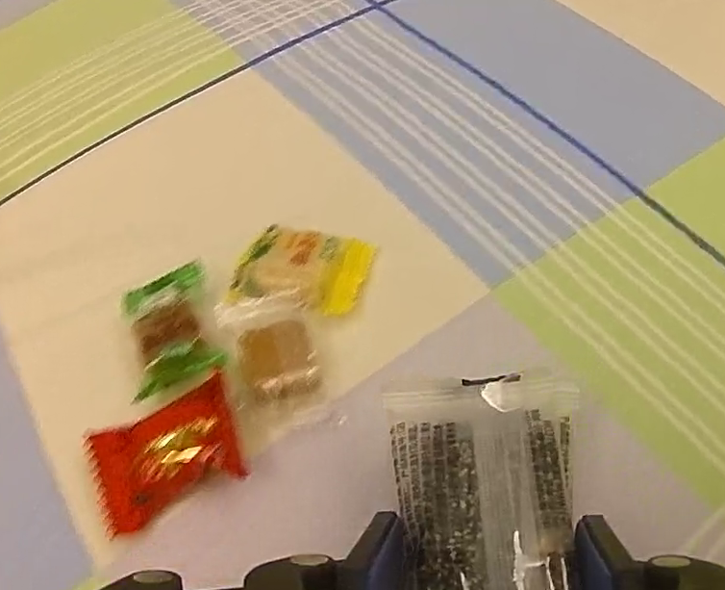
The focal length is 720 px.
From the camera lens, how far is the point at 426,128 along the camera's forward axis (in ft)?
0.911

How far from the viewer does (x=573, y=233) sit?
0.774 ft

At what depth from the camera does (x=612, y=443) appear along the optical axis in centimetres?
18.7

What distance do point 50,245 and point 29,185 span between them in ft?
0.145

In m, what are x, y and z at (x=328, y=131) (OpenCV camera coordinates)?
(-0.015, -0.065, 0.282)

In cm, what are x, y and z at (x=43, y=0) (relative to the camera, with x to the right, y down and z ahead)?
(-21.1, -18.9, 40.3)

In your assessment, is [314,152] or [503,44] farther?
[503,44]

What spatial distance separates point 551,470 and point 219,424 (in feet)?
0.292

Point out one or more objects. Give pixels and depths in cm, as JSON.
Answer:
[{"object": "bedspread", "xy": [704, 36], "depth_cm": 31.1}, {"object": "red sweet", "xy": [165, 454], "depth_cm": 18.4}]

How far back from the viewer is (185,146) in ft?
0.938

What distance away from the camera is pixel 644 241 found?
0.758 feet

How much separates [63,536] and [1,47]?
1.020ft

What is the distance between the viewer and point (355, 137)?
27.8 centimetres

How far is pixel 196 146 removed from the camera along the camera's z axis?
285 mm

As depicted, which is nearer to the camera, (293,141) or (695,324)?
(695,324)

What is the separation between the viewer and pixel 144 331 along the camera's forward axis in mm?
214

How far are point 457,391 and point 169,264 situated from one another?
0.130 m

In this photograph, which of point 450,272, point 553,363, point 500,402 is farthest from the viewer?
point 450,272
